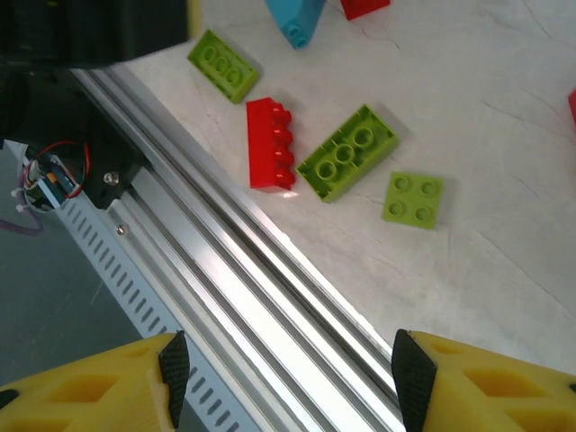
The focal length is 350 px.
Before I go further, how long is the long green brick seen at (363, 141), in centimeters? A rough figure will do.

approximately 6 cm

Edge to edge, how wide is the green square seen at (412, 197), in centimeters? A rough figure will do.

approximately 3 cm

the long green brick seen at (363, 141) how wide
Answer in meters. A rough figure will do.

approximately 0.03 m

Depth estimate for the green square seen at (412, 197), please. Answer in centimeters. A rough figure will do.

approximately 22 cm

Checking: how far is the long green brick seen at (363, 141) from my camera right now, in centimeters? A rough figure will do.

approximately 24 cm

